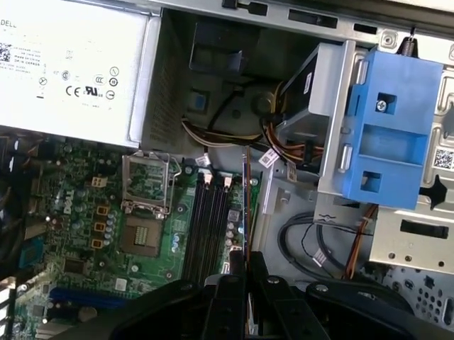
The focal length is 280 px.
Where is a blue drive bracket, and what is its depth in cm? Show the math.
Location: (386, 127)
Opposite edges: (372, 202), (400, 55)
Span in the image = √((400 − 372)² + (202 − 55)²) = 150 px
True span ≈ 8.1 cm
Depth = focal length × true span / span in the image = 280 × 8.1 / 150 = 15.1 cm
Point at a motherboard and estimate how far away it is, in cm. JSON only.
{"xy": [118, 223], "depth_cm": 30.4}
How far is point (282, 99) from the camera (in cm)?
26.7
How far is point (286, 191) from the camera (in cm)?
32.0
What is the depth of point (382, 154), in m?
0.16
